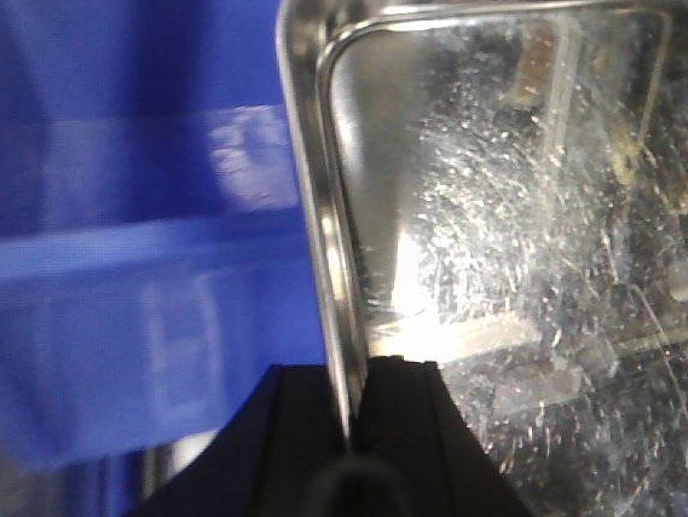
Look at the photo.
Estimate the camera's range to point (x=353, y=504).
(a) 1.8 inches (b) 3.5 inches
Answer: (b)
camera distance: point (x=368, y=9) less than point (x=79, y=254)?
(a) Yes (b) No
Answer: (a)
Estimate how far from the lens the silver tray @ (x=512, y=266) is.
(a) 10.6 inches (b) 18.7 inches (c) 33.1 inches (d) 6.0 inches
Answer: (d)
